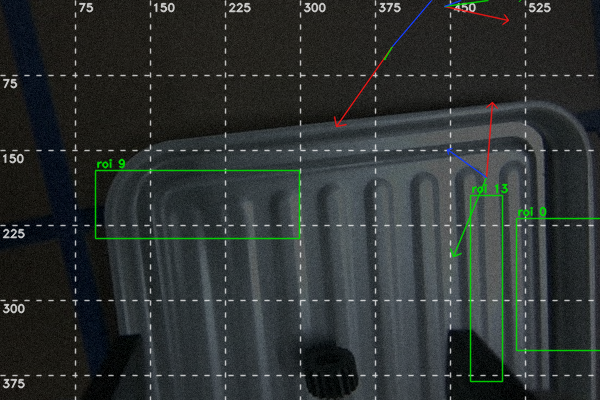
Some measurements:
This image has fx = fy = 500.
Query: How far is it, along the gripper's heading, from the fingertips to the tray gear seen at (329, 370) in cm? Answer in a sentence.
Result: Moving straight along its axis, the tool tip reaches the level of the tray gear seen at (329, 370) after 3.5 centimetres.
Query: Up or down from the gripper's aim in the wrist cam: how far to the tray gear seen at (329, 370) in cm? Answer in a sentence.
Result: Relative to where the jaws point in the wrist view, the tray gear seen at (329, 370) is 2.6 centimetres down.
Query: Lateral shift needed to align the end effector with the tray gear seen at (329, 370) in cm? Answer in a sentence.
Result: Measured sideways from the fingers, the position of the tray gear seen at (329, 370) is 1.7 centimetres right.
